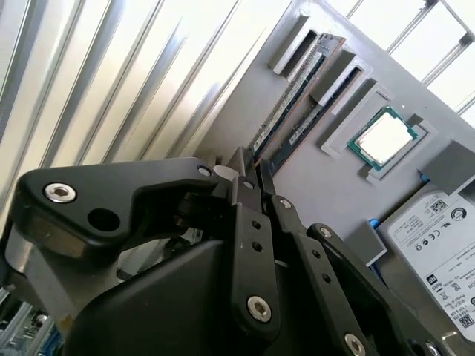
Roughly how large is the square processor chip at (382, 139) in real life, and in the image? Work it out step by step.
Actual span ~ 3.7 cm
Edges: (364, 158), (402, 120)
Span in pixels = sqrt((402 - 364)**2 + (158 - 120)**2) = 54 px
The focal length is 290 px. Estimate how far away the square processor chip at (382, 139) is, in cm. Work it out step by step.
Distance = focal length * actual span / span in pixels = 290 * 3.7 / 54 = 19.9 cm
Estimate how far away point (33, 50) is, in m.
0.195
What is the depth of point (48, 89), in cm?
20.7
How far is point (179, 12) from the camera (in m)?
0.185
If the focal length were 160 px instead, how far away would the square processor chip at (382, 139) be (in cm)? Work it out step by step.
Distance = focal length * actual span / span in pixels = 160 * 3.7 / 54 = 11.0 cm
